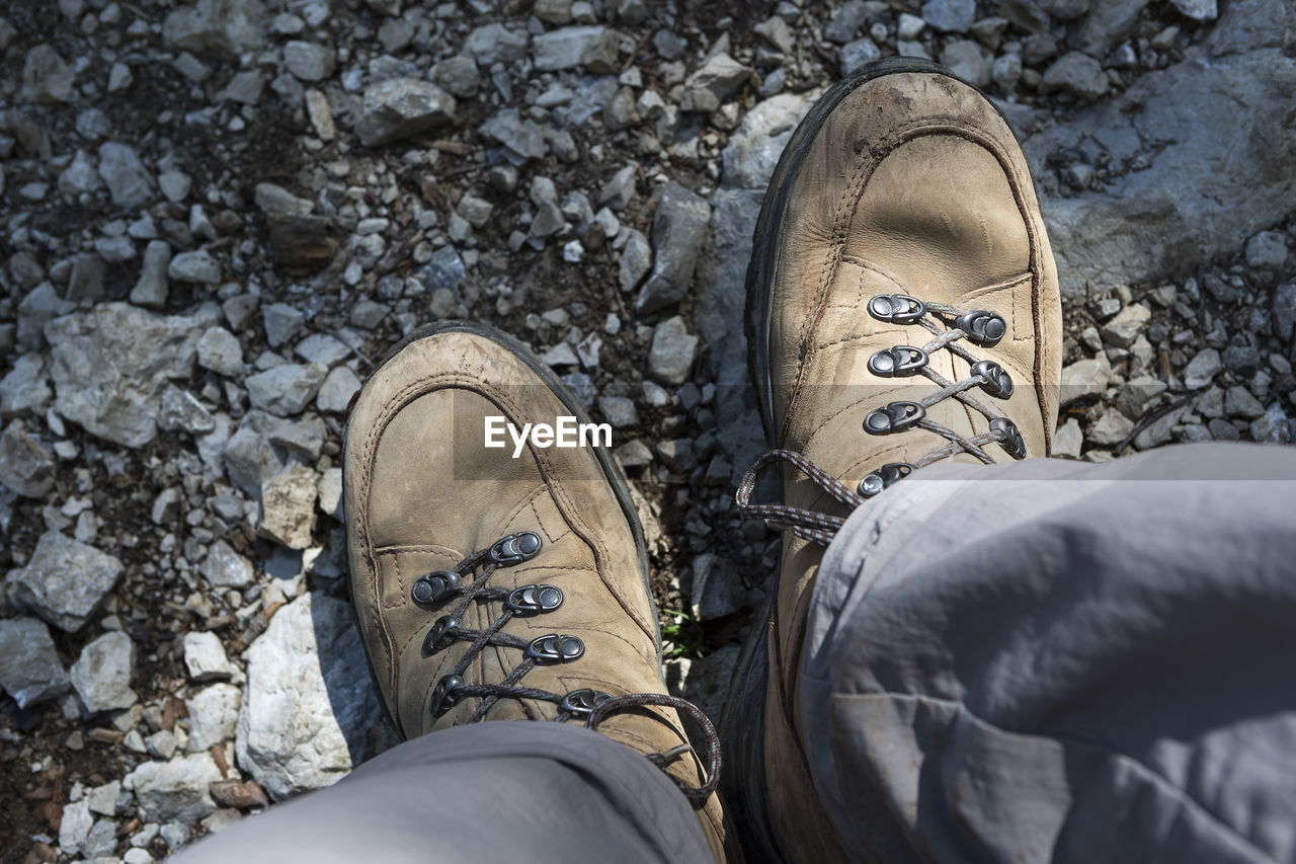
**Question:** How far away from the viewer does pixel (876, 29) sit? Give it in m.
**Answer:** 0.475 m

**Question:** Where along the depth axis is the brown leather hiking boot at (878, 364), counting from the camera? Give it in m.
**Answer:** 0.416 m

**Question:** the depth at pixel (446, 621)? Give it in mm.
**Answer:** 426 mm

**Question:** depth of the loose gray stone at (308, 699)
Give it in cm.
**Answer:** 45.5 cm

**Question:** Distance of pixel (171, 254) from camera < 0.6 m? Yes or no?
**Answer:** yes

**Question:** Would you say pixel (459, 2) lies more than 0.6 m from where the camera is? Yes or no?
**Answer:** no

